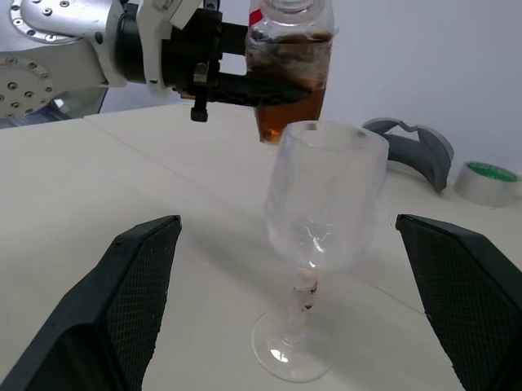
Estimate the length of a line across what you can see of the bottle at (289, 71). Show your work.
Real size ≈ 5.7 cm
Edges: (247, 71), (328, 71)
Apparent size = 328 - 247 = 81 px
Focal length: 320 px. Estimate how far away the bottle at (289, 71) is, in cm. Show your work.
Distance = focal length * real size / apparent size = 320 * 5.7 / 81 = 22.5 cm
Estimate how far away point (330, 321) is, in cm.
27.2
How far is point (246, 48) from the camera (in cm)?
22.2
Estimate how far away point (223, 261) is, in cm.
32.3
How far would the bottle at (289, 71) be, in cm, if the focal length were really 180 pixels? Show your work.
Distance = focal length * real size / apparent size = 180 * 5.7 / 81 = 12.7 cm
